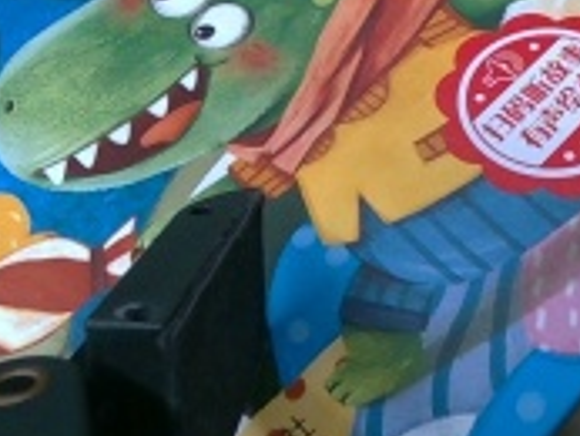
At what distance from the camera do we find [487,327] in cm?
9.2

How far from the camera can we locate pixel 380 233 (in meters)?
0.102

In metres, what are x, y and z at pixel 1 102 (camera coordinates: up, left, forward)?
(0.021, 0.051, 0.138)

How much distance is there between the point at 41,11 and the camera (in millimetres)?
154

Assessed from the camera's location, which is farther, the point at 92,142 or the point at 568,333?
the point at 92,142

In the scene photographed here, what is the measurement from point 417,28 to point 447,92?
0.018 m

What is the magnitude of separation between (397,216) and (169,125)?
4.4 centimetres

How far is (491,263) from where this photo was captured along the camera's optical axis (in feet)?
0.315

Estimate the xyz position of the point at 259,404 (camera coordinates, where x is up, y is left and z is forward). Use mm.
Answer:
(-24, 3, 96)

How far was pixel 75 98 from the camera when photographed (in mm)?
134

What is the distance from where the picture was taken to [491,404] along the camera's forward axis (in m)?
0.088

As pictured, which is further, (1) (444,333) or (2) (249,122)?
(2) (249,122)

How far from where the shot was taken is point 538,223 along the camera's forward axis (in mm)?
97

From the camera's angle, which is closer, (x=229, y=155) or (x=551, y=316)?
(x=551, y=316)

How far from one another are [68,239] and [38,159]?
1.9 centimetres

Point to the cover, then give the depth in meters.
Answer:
[192,102], 0.127 meters

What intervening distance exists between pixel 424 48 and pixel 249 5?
0.037 metres

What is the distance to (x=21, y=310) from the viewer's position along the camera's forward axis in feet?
0.358
